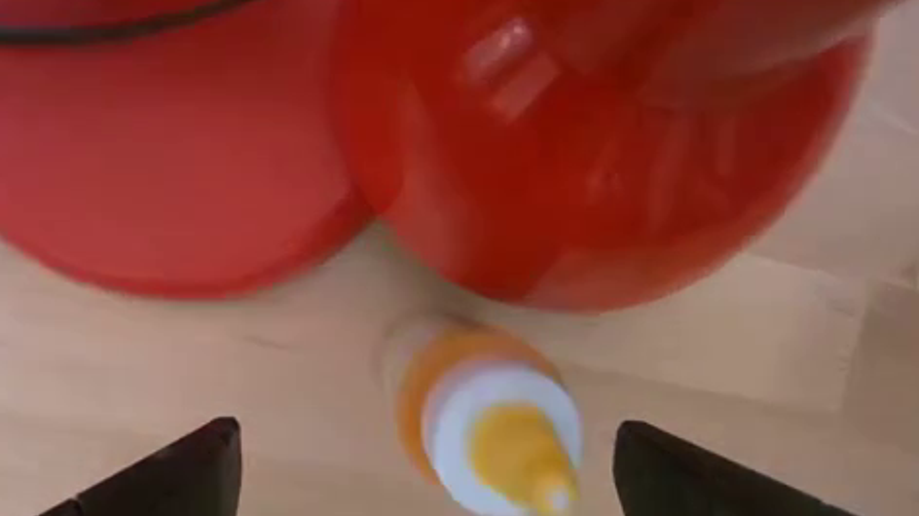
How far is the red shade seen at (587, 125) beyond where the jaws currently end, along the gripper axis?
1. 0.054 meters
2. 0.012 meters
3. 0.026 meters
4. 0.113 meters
3. 0.026 meters
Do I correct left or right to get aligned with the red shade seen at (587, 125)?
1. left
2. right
2. right
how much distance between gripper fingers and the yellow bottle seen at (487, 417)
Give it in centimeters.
1.1 centimeters.
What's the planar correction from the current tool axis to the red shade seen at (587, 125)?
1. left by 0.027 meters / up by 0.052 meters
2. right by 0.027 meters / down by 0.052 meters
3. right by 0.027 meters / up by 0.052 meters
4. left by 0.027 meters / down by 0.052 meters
3. right by 0.027 meters / up by 0.052 meters
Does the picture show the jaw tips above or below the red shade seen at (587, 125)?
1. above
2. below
2. below
